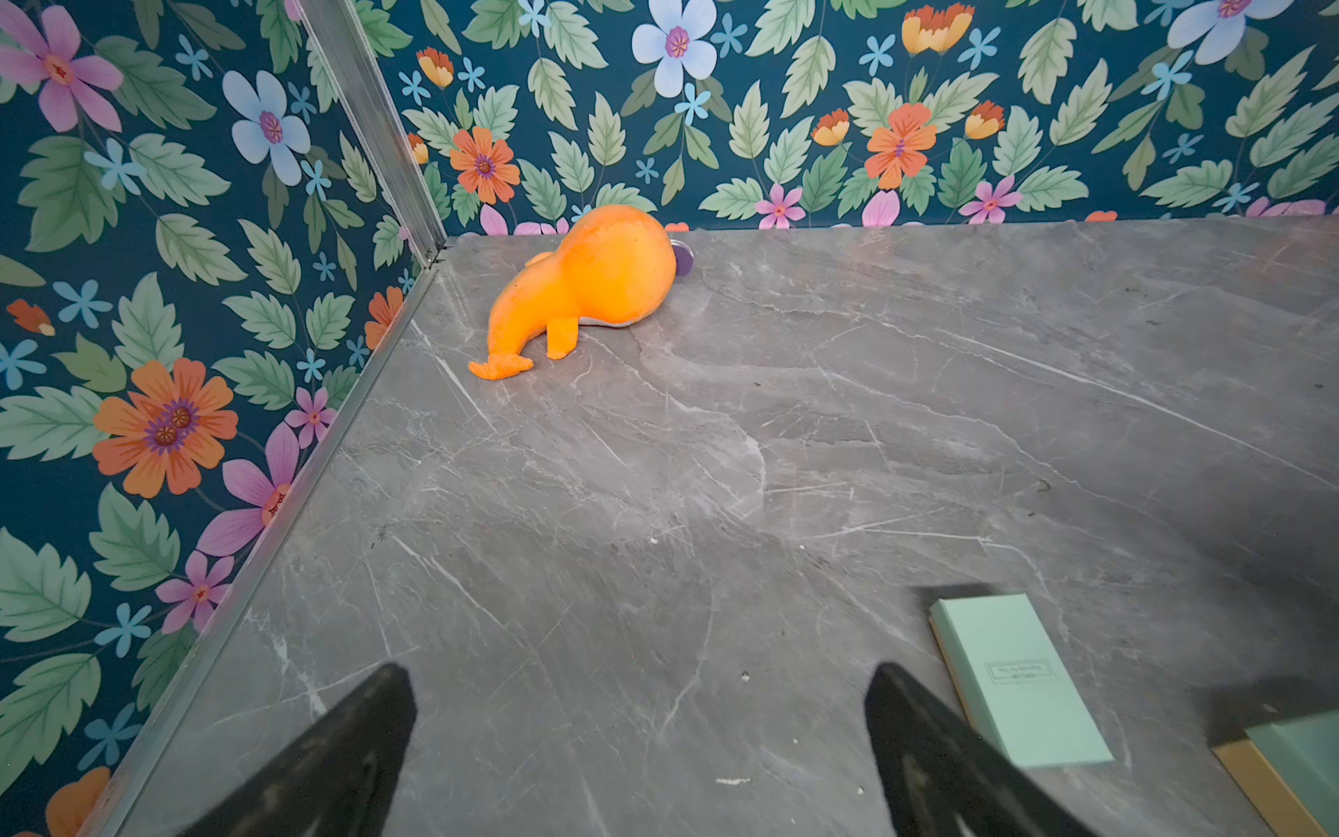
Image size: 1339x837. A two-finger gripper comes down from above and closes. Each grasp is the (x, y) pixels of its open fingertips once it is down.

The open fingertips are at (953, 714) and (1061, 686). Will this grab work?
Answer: Yes

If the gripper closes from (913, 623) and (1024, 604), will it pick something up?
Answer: Yes

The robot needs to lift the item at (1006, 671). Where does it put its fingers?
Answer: [[899, 619], [1042, 612]]

